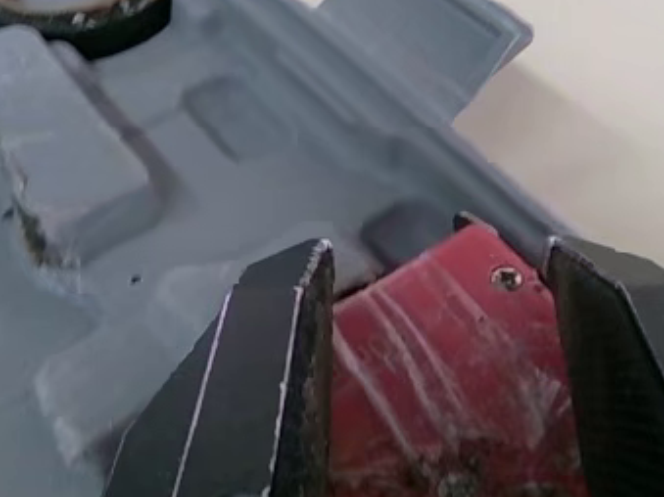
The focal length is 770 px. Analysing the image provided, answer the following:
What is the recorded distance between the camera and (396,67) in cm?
15.1

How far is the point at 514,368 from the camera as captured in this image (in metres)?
0.098

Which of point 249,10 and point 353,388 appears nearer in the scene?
point 353,388

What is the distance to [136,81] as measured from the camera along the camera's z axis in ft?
0.515

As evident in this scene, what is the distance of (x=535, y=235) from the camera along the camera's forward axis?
118mm

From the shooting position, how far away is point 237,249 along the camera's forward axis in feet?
0.431

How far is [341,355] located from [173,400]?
3.5 cm

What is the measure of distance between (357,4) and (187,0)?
38 mm

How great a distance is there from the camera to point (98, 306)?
12.3 centimetres

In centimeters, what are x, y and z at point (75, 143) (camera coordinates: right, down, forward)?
(-4.4, -1.8, 13.4)

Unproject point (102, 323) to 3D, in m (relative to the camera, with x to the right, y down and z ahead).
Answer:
(-0.035, 0.011, 0.119)

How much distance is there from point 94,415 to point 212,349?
39 mm

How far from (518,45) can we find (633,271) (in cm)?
7.8

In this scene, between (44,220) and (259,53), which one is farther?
(259,53)

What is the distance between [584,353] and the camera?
0.081 metres

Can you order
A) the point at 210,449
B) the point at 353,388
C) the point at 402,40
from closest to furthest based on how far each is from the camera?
the point at 210,449
the point at 353,388
the point at 402,40

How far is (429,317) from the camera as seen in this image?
103 millimetres

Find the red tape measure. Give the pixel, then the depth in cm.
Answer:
(431, 407), 9.5 cm
